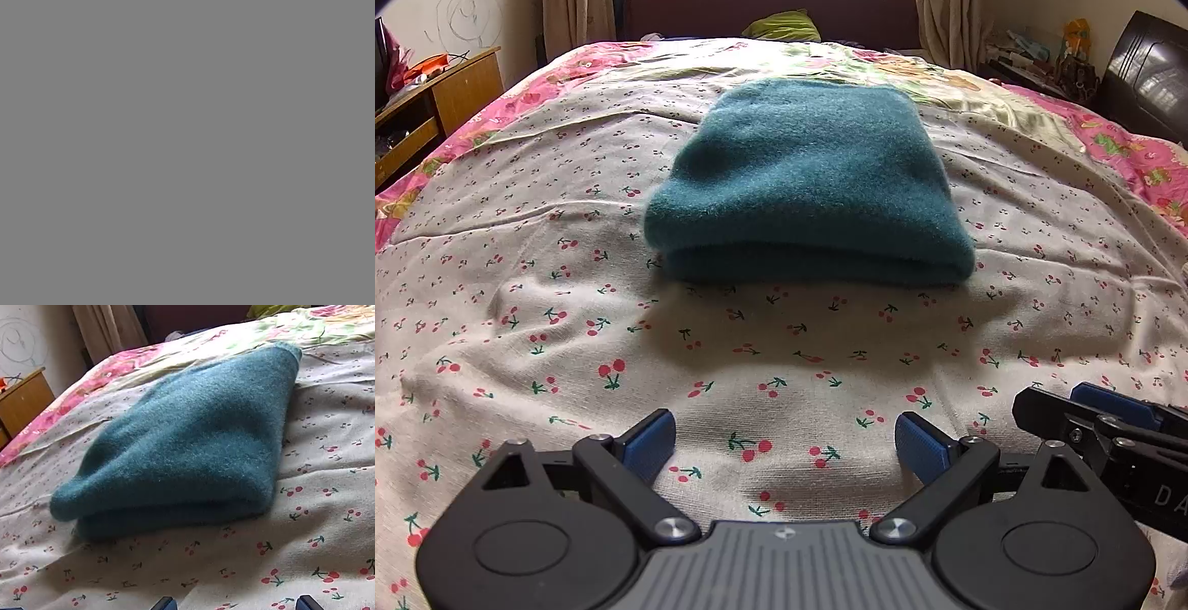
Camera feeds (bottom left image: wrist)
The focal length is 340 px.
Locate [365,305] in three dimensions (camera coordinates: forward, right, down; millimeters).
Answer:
(859, 504, -484)

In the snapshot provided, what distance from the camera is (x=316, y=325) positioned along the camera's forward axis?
0.771 meters

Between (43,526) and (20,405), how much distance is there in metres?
1.269

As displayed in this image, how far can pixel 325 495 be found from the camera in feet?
0.784

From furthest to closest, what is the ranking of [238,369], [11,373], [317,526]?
[11,373]
[238,369]
[317,526]

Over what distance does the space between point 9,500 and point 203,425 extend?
1.352 feet

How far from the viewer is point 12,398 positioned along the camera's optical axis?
1.411 m

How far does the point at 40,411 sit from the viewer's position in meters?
1.541

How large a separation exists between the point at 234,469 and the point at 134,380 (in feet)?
1.900

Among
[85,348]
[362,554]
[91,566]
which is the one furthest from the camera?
[85,348]

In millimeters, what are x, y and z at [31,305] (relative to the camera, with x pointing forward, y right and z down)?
(2082, -1124, -1108)

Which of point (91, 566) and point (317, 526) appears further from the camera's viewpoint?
point (91, 566)

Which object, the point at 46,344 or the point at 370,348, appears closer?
the point at 370,348

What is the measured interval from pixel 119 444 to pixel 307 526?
0.700 feet

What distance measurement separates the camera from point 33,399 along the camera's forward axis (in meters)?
1.505

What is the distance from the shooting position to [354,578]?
0.182 m

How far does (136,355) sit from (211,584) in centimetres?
124.6

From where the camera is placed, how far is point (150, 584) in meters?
0.252

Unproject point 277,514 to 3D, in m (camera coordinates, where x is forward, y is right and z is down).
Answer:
(0.244, 0.066, 0.041)

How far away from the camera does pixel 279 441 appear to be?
0.968 ft

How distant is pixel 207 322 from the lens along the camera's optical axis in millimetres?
2128

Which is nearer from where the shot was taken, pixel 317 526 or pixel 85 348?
pixel 317 526

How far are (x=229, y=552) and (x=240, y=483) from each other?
0.051 meters
